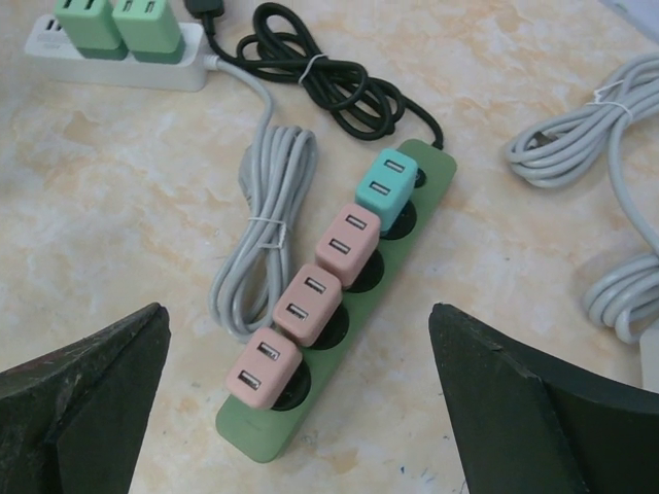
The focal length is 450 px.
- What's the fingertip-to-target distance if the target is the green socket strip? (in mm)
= 155
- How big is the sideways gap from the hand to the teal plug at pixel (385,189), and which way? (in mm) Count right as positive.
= 48
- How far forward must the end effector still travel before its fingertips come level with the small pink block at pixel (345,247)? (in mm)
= 88
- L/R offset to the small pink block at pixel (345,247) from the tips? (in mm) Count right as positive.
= 22
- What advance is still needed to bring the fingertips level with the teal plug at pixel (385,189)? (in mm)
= 123
